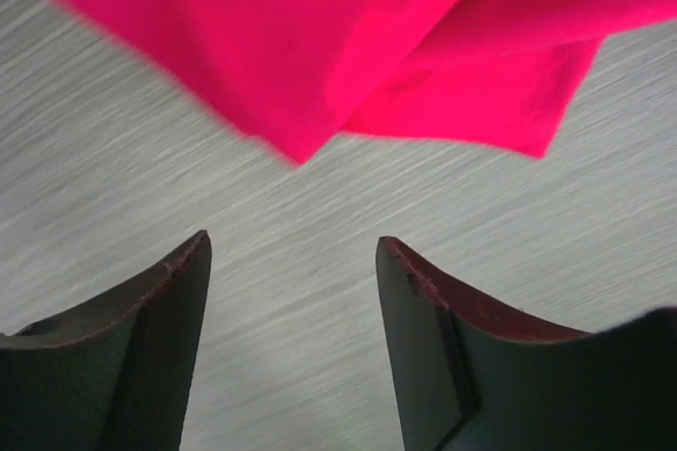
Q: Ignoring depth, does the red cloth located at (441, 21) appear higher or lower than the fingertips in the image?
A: The red cloth located at (441, 21) is higher in the image.
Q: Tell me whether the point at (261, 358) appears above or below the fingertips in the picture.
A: In the picture, the point at (261, 358) is below the fingertips.
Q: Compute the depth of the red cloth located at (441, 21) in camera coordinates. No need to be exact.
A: Around 16 cm.
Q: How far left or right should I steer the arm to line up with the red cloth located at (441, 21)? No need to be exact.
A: Approximately 5 cm to the right.
